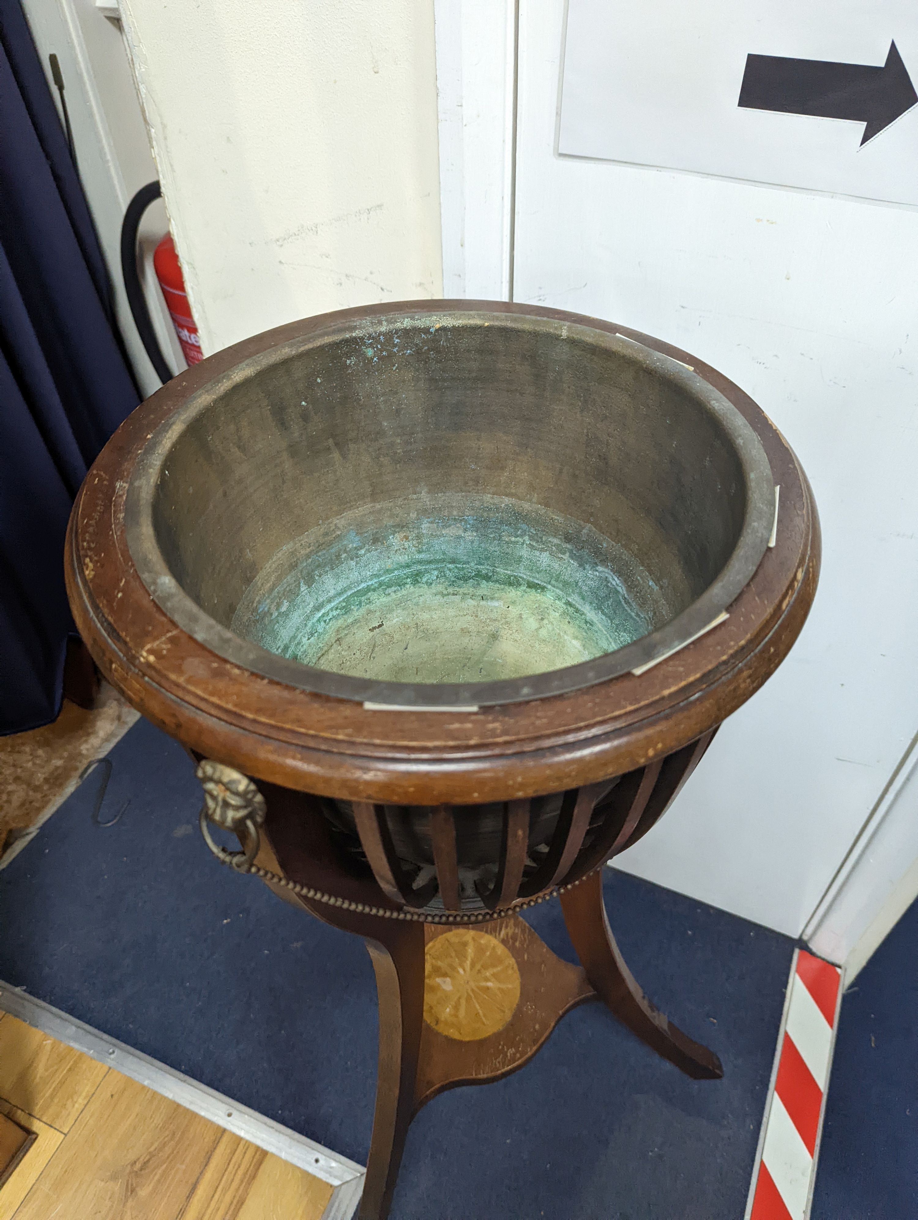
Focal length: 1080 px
Is the separation between the black hose at column 136, row 277 and the camera under 700 mm? (Y/N)
=> N
Depth-wise, the slatted wooden body at column 563, row 853 or the moulded wooden rim at column 426, row 741: which comes first?
=> moulded wooden rim
What's the camera's distance to the splayed wooden leg at column 624, row 984? Report lengths in millimeters. Digits only.
=> 999
What's the distance from my viewpoint to pixel column 600, row 586? Report lengths in millimeters. Digits only.
=> 779
If I'm looking through this camera, how far away is pixel column 506, row 746? Report lengths in millimeters. Digits only.
=> 533
How far does the camera sit from pixel column 723, row 324? Report lengths in millimeters. Digits only.
=> 818
how far away is pixel column 401, row 510 from the camera in this shot
Report lengths in millimeters. Digits only.
=> 812
